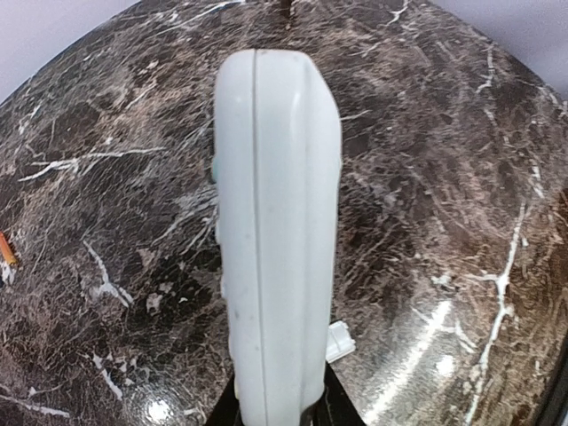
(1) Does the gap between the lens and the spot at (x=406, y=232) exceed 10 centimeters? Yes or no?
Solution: yes
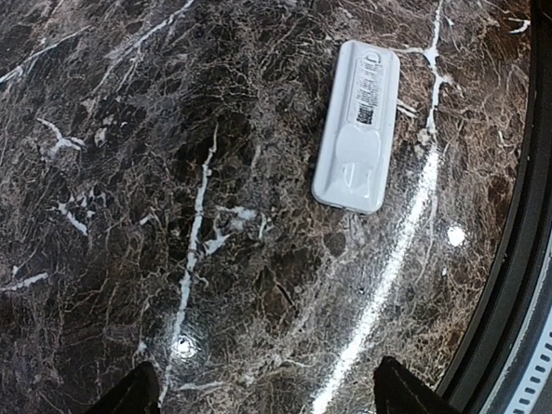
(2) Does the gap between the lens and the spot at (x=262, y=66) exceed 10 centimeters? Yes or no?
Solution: yes
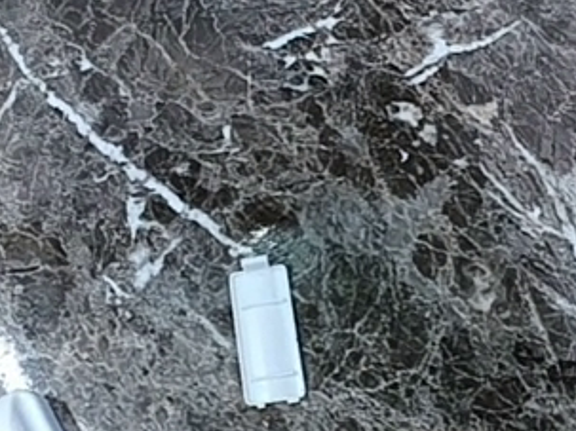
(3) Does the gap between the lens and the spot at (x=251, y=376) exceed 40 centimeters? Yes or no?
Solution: no
